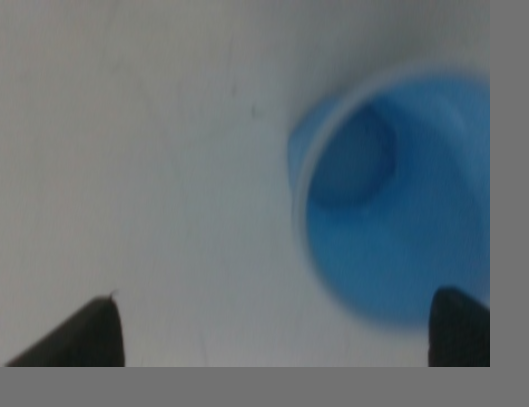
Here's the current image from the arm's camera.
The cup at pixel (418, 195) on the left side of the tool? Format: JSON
{"value": false}
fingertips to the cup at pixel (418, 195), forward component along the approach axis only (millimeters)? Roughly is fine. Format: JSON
{"value_mm": 90}
